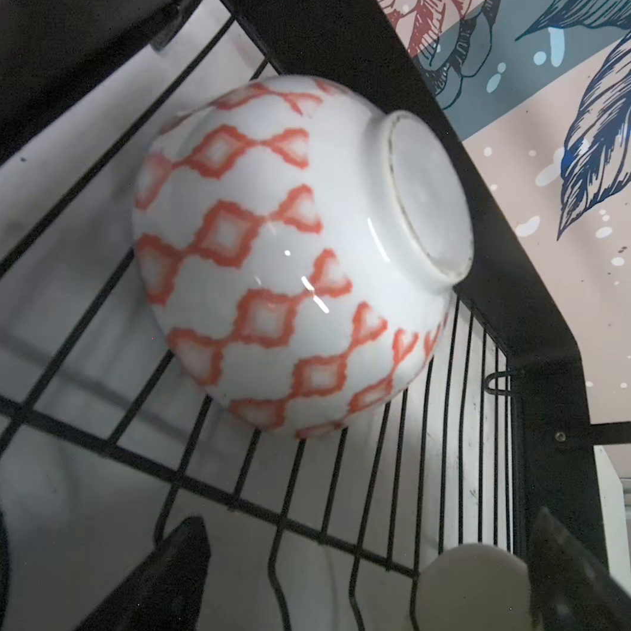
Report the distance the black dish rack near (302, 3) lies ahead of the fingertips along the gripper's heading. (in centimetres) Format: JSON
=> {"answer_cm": 11}
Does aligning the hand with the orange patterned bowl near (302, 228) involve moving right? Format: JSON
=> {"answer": false}
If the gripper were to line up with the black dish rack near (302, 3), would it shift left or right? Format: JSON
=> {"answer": "left"}
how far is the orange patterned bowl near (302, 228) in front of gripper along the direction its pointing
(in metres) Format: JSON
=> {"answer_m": 0.03}
